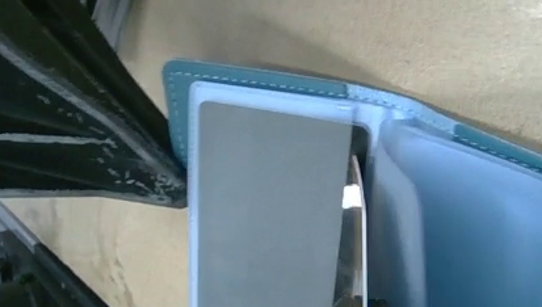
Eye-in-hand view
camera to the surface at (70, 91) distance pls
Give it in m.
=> around 0.170 m
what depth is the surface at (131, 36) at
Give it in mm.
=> around 291 mm
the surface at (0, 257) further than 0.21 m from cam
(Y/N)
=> Y
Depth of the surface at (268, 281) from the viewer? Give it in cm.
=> around 18.2 cm
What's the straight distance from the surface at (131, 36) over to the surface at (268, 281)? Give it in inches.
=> around 6.2 in
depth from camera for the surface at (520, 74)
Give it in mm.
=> around 129 mm
